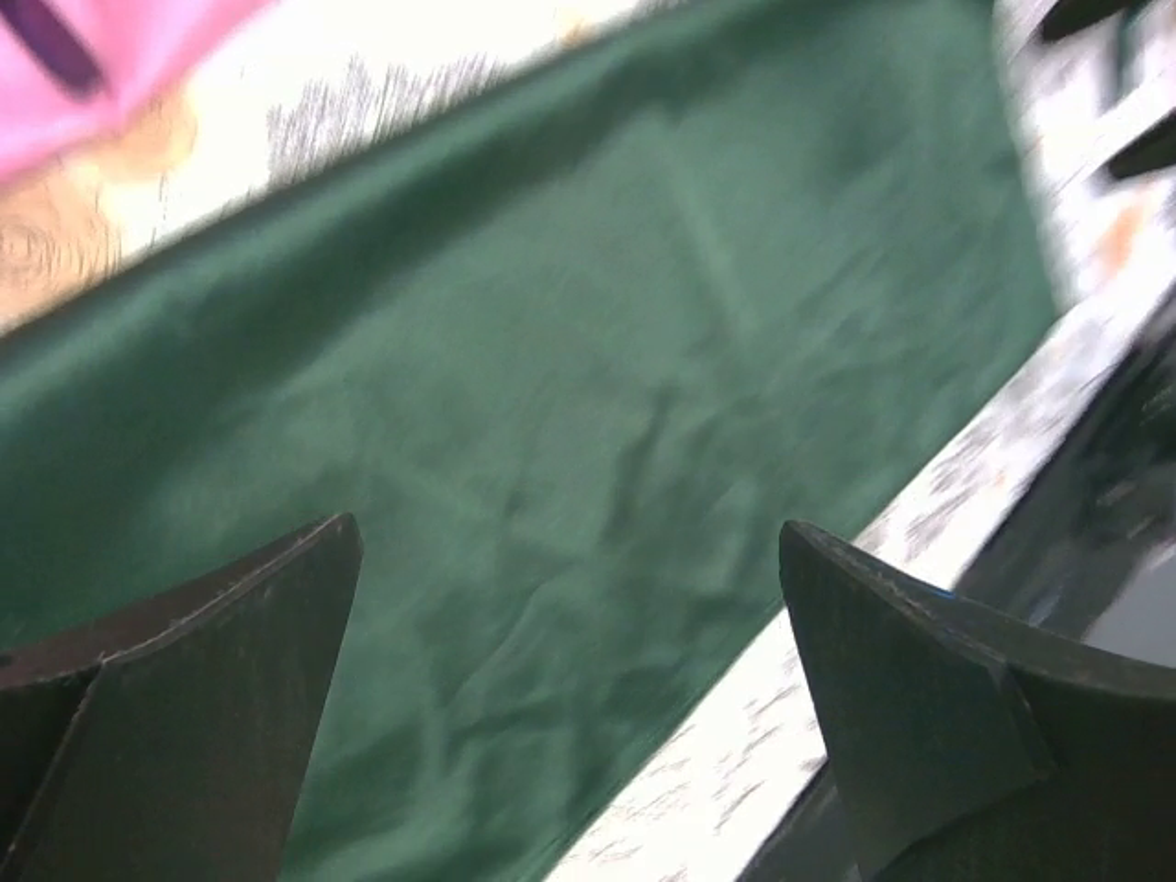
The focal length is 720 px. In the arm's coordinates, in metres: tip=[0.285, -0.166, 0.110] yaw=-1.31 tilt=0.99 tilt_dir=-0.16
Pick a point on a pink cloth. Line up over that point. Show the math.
Pink cloth: at (144, 45)
Spot straight below the gripper: (419, 502)
Gap right in the image ≈ -0.076 m
Gap up in the image ≈ 0.116 m
Image right, in the arm's axes = (cos(yaw), sin(yaw)) = (cos(-1.31), sin(-1.31)) = (0.258, -0.966)
Image up, in the arm's axes = (-sin(yaw), cos(yaw)) = (0.966, 0.258)
Move = gap right × image right + gap up × image up = -0.076 × (0.258, -0.966) + 0.116 × (0.966, 0.258) = (0.092, 0.103) m
New position = tip + move = (0.285, -0.166) + (0.092, 0.103) = (0.377, -0.063) m
Length of the move = √(0.092² + 0.103²) = 0.138 m
Lined up to begin with (within 0.02 m)? 0.138 ≥ 0.02, so no
